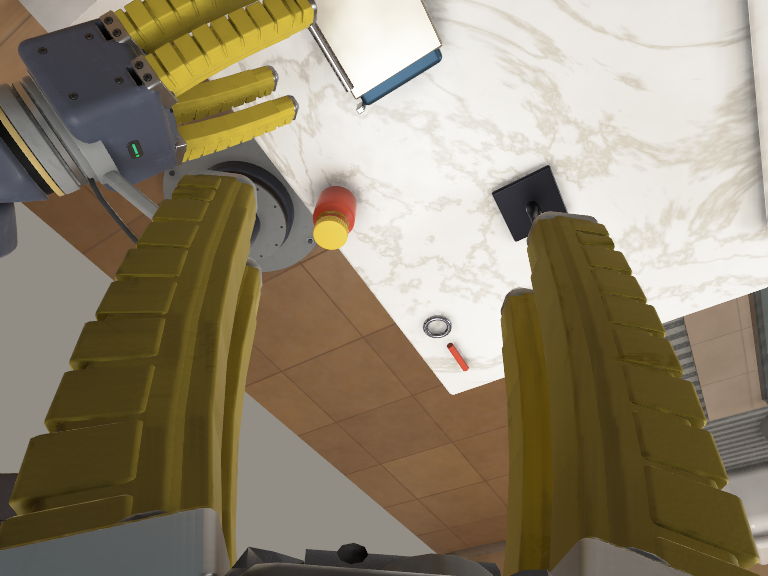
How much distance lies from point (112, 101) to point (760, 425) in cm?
294.6

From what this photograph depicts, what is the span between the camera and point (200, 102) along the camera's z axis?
33.7 centimetres

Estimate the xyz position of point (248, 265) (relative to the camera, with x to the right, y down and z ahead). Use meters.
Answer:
(-0.045, -0.007, 0.148)

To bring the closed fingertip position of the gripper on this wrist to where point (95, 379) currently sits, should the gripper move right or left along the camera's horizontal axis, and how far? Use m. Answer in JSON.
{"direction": "left", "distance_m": 0.047}

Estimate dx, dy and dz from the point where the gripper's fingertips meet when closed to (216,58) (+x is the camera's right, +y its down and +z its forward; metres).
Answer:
(-0.098, -0.122, 0.111)

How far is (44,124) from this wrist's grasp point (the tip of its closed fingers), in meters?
0.220

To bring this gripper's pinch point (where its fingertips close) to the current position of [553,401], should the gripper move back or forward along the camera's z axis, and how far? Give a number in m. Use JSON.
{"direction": "back", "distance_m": 0.054}

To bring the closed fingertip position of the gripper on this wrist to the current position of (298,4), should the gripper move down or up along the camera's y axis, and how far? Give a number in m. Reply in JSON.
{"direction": "up", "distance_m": 0.160}

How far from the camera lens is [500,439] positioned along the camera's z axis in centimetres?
239.8

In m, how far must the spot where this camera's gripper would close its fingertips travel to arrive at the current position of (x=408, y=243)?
0.608

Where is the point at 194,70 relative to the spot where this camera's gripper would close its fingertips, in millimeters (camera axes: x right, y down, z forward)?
(-110, -114, 109)

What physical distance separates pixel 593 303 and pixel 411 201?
616 millimetres

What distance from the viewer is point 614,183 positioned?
67.7cm

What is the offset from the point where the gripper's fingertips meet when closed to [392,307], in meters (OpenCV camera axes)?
(0.014, 0.046, 0.690)

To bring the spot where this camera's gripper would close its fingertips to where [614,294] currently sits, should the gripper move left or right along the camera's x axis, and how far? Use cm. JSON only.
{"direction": "right", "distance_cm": 5.2}

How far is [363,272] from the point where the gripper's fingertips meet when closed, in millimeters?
643

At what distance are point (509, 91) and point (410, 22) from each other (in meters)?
0.170

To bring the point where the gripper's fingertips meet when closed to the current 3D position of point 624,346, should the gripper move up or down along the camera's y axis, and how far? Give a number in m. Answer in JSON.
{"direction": "down", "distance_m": 0.021}

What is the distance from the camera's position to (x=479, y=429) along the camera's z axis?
2.347 metres

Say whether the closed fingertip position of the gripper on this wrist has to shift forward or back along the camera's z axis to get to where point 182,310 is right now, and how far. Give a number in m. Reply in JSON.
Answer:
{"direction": "back", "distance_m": 0.062}
